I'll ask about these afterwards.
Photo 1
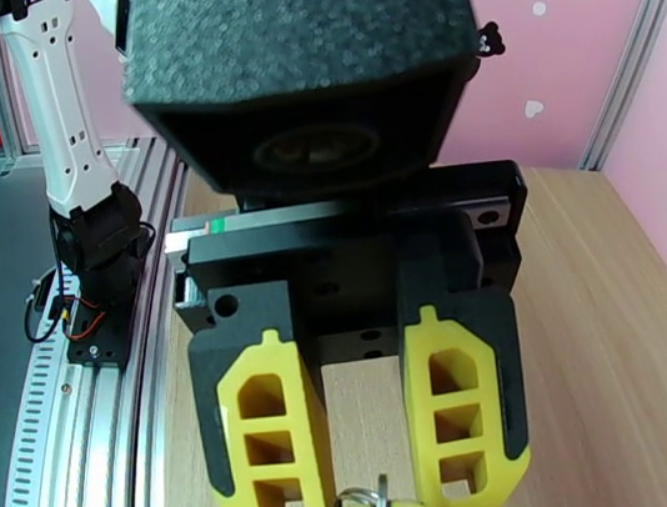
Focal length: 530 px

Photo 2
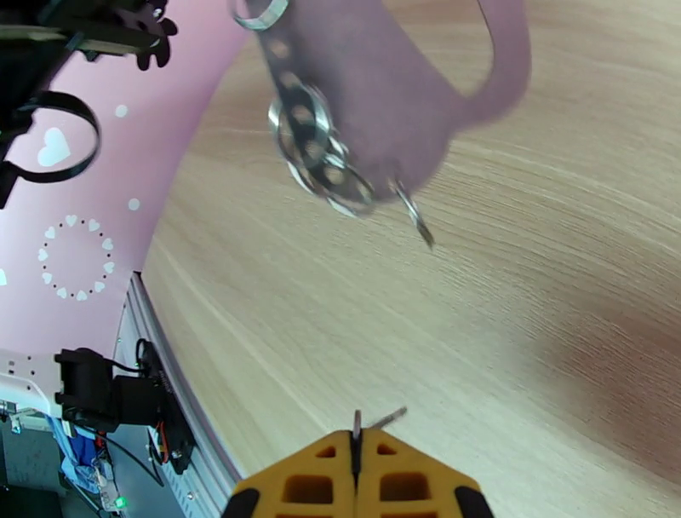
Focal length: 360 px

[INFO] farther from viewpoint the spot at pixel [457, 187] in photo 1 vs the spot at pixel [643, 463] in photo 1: spot at pixel [643, 463] in photo 1
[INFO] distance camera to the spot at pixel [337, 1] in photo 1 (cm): 5.5
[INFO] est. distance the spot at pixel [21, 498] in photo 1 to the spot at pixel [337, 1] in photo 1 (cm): 50.0
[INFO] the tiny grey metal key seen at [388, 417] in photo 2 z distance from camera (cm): 18.2
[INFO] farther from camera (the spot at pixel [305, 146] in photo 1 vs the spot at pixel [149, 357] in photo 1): spot at pixel [149, 357] in photo 1
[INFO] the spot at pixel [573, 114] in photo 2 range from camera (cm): 14.6
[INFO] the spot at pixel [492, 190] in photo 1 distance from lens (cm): 13.6
